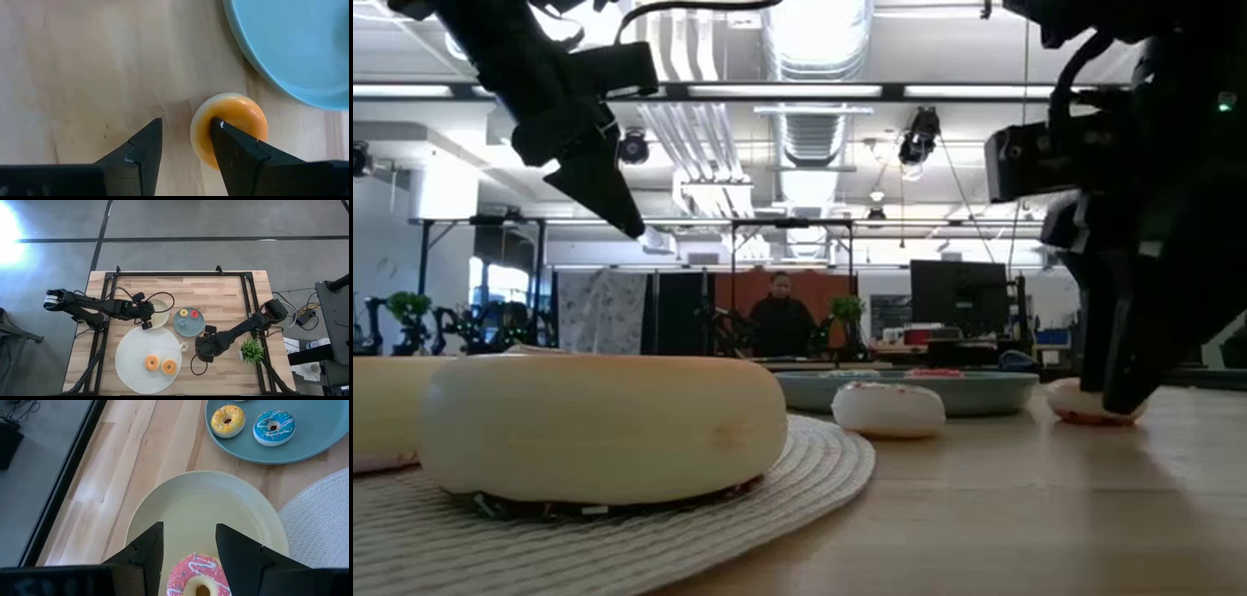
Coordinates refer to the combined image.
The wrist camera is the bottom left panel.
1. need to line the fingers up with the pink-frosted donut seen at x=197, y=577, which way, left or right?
right
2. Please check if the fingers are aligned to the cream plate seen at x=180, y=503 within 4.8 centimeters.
yes
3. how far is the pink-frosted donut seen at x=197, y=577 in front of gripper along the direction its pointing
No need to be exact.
approximately 0.05 meters
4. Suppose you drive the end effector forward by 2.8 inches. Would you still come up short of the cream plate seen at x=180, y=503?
yes
